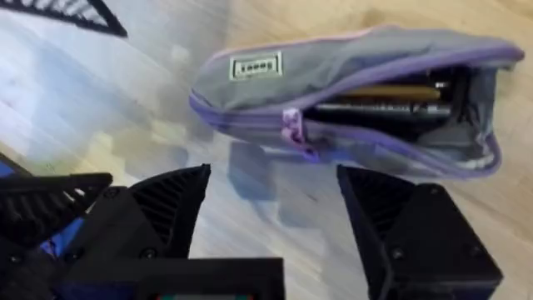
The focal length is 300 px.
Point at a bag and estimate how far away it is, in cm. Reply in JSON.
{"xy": [261, 87], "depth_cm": 20.8}
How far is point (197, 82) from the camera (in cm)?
22.9
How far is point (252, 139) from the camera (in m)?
0.211
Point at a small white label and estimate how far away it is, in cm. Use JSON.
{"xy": [258, 66], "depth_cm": 22.4}
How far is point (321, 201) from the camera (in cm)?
29.0
